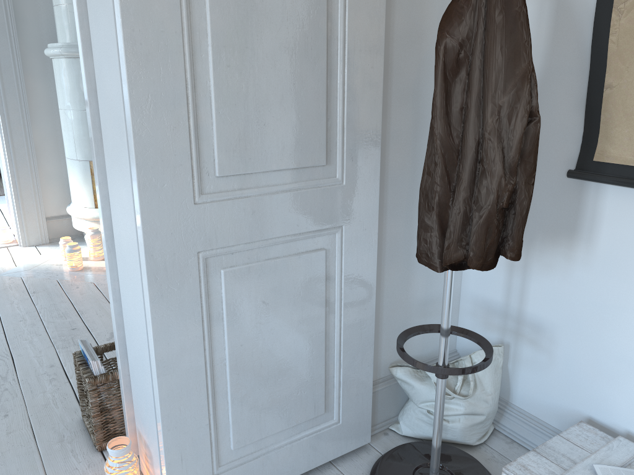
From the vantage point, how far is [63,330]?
261cm

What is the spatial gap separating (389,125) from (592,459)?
41.2 inches

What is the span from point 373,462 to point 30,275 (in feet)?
8.33

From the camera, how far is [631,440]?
1.54 m

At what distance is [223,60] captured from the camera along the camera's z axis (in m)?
1.19

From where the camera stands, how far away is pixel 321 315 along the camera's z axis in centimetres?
153

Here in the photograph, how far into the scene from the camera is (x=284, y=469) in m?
1.59

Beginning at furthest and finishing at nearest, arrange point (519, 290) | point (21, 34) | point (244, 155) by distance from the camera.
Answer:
point (21, 34) → point (519, 290) → point (244, 155)

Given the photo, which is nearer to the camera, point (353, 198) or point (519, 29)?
point (519, 29)

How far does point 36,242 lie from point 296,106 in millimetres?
3255

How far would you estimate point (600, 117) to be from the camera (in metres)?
1.45

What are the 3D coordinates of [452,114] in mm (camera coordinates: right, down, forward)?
(296, -291, 1199)

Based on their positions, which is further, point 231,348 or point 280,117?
point 231,348

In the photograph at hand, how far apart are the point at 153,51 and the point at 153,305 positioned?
21.3 inches

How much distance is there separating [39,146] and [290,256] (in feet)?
10.2

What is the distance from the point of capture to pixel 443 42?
1132 millimetres

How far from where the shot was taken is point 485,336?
192 centimetres

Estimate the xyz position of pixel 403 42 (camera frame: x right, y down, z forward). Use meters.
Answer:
(0.24, -0.58, 1.56)

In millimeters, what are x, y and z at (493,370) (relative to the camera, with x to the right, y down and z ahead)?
(574, 399, 1783)

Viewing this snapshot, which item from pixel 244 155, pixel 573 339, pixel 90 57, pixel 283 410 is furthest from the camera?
pixel 573 339

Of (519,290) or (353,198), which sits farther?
(519,290)

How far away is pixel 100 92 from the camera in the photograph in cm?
131

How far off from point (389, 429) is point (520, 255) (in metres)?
0.89
